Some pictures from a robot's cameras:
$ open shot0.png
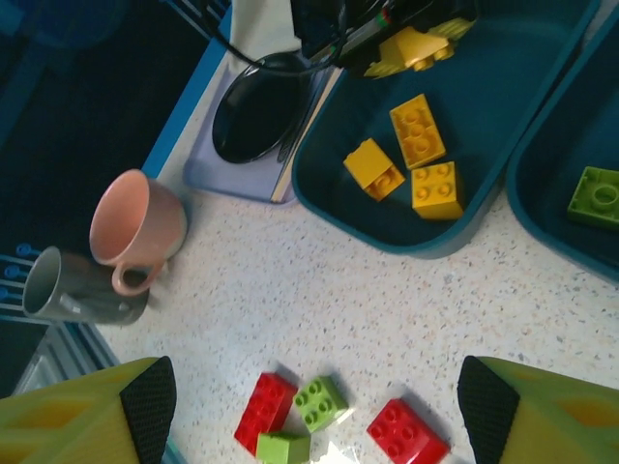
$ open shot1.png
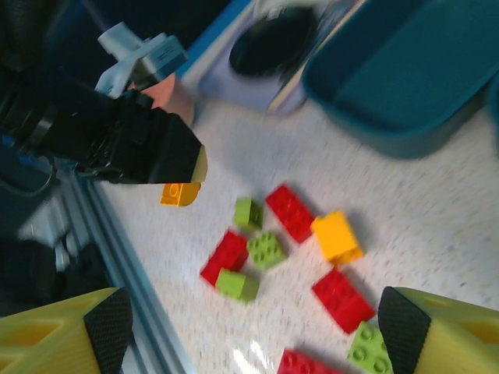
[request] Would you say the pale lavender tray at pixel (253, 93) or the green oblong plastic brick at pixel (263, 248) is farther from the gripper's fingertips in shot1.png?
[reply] The pale lavender tray
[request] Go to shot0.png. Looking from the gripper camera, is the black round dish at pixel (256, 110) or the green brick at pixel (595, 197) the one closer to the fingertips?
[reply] The green brick
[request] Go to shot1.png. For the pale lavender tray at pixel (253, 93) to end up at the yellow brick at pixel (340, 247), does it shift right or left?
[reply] Right
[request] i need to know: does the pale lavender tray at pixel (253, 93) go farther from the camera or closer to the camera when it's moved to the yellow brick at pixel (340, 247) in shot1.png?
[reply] Closer
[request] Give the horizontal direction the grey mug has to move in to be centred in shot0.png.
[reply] Right
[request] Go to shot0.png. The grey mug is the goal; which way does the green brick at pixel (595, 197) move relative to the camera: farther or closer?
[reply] Farther
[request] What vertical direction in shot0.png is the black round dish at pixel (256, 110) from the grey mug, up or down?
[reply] Up
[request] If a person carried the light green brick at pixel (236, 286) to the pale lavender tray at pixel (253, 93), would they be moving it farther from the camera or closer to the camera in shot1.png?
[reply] Farther
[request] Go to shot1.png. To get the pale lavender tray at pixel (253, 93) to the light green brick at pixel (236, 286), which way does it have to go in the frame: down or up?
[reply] Down
